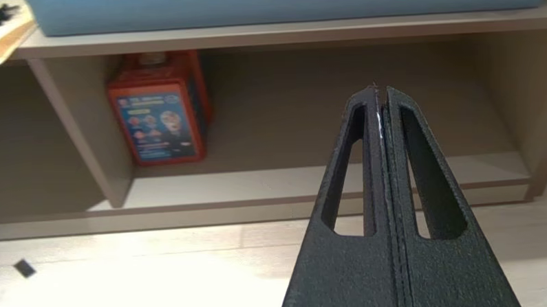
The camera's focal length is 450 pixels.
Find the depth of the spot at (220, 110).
Roughly 41.3 inches from the viewpoint.

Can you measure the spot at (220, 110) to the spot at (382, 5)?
Looks like 21.2 inches.

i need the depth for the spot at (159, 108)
I'd say 33.7 inches.

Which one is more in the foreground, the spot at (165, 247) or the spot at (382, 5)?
The spot at (382, 5) is closer to the camera.

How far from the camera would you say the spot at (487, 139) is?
34.9 inches from the camera.

